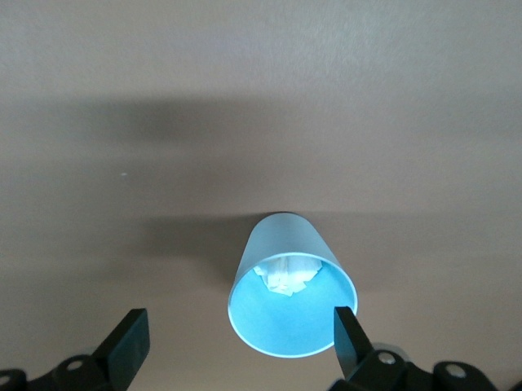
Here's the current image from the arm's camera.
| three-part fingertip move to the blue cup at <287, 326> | right: 1.1in; down: 1.4in; forward: 2.0in |
